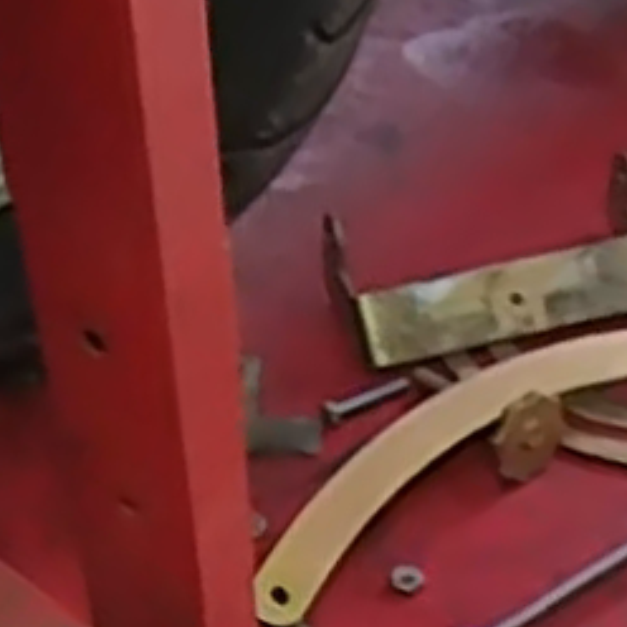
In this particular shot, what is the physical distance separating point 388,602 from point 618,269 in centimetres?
17.9

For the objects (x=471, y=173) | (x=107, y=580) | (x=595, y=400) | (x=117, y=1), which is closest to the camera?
(x=117, y=1)

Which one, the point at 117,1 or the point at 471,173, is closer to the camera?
the point at 117,1

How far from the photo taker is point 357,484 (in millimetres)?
566

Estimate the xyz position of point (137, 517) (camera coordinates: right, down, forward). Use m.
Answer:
(-0.038, 0.044, 0.337)

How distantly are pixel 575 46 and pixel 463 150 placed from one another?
9.8 centimetres

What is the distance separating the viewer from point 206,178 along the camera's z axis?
277 mm

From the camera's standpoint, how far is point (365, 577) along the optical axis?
0.550 meters

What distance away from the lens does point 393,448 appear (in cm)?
57.4

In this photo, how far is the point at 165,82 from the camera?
0.841 ft

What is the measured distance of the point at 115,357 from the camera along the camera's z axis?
0.306 m

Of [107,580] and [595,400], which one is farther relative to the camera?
[595,400]

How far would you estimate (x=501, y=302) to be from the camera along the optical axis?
63.0 centimetres

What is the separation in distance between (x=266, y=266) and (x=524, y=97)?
18.1 cm

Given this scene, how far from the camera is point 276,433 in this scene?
23.81 inches

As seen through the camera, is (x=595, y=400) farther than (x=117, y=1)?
Yes

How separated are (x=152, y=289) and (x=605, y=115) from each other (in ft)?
1.674

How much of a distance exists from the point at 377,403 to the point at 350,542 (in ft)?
0.235

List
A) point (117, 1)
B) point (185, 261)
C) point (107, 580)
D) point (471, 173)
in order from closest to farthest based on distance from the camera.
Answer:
point (117, 1)
point (185, 261)
point (107, 580)
point (471, 173)

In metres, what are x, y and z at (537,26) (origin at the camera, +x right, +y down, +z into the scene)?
(0.116, -0.149, 0.816)

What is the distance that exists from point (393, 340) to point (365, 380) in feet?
0.066

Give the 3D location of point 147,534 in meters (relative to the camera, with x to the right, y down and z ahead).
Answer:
(-0.036, 0.048, 0.339)

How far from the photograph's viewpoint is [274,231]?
2.268 feet
